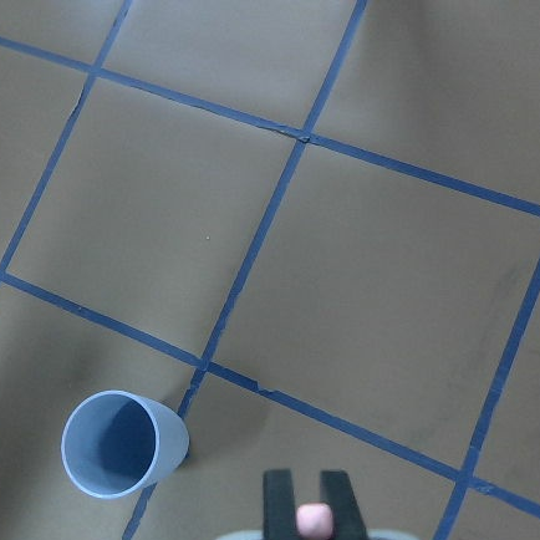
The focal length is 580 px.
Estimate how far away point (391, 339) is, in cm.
50.5
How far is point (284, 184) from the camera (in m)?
0.550
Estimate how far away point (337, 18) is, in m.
0.569
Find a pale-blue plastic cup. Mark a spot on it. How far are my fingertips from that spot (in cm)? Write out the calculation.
Where the fingertips would meet: pixel (306, 511), depth ≈ 16.0 cm
Pale-blue plastic cup: pixel (123, 441), depth ≈ 52.1 cm
Ahead = object depth − fingertip depth = 52.1 − 16.0 = 36.1 cm
Right of the fingertips ≈ -14.1 cm
Down from the fingertips ≈ 7.2 cm
Straight-line distance = √(ahead² + right² + down²) = √(36.1² + (-14.1)² + 7.2²) = 39.4 cm
